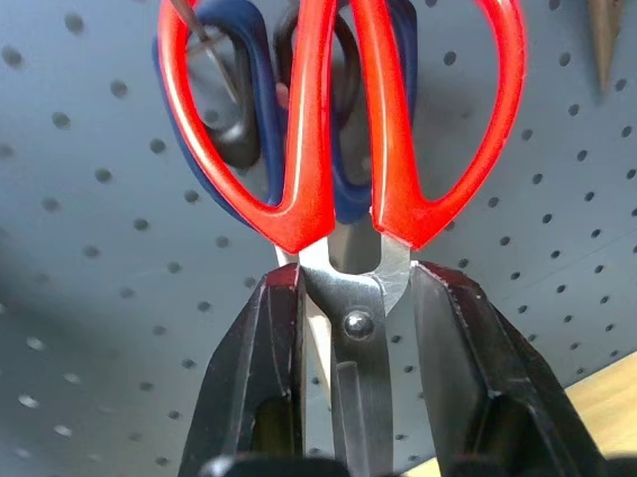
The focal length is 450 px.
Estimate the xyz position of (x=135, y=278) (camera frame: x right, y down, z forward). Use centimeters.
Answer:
(-8.0, 1.8, 19.3)

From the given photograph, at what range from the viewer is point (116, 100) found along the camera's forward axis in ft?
0.530

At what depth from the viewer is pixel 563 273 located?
0.242 metres

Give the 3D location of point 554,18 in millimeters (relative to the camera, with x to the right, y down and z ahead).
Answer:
(99, -93, 183)

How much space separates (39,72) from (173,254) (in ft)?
0.272

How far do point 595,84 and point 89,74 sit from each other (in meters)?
0.214

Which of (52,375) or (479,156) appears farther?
(52,375)

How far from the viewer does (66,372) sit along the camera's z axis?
20.8cm

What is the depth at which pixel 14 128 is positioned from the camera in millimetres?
160

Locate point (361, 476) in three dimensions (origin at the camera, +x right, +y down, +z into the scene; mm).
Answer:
(10, 56, 103)

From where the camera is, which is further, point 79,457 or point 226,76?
point 79,457

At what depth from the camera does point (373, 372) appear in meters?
0.104

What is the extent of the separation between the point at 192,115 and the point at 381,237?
5.1 cm

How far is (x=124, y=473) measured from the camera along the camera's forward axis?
24.0 centimetres

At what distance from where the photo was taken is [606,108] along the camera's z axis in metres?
0.206

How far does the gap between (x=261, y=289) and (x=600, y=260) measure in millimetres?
228

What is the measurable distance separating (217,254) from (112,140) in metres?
0.062

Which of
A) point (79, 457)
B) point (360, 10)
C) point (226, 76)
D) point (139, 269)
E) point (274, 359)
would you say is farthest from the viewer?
point (79, 457)

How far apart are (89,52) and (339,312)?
129 mm

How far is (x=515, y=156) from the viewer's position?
0.677 ft

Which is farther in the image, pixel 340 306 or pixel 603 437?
pixel 603 437

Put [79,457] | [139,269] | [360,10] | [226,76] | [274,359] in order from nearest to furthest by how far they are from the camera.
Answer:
[274,359] < [360,10] < [226,76] < [139,269] < [79,457]

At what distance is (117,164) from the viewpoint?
171 millimetres
